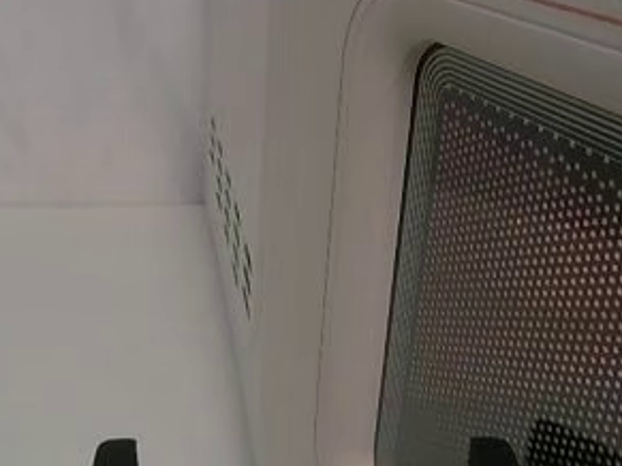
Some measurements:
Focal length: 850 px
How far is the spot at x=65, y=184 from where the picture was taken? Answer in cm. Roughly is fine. The depth is 56 centimeters.
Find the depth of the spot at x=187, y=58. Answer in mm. Estimated at 535 millimeters.
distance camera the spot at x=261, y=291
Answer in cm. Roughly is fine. Approximately 29 centimeters.
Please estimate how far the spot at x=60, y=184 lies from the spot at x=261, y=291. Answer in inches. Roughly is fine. It comes to 12 inches.
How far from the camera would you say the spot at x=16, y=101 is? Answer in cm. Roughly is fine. I'd estimate 53 centimeters.
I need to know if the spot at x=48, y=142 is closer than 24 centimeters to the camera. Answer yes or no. No.
